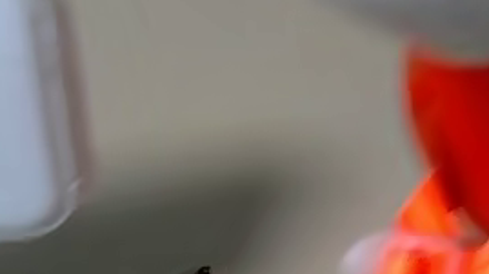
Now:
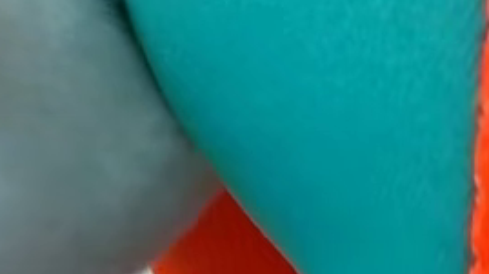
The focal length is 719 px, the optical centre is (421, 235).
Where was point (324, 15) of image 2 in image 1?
out of view
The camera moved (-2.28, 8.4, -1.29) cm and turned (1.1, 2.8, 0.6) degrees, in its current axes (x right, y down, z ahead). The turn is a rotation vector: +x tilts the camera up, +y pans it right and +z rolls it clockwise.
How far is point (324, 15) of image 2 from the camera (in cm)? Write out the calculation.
Same point in image 1: out of view, so can't triangulate
Depth ≈ 6.2 cm
